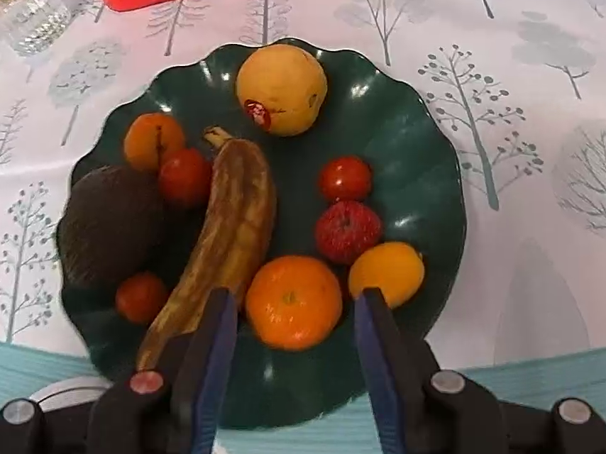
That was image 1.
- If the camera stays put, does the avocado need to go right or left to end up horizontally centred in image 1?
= right
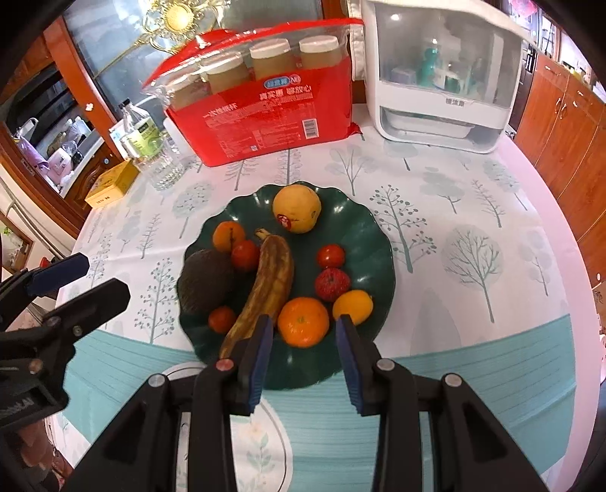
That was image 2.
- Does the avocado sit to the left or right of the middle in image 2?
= left
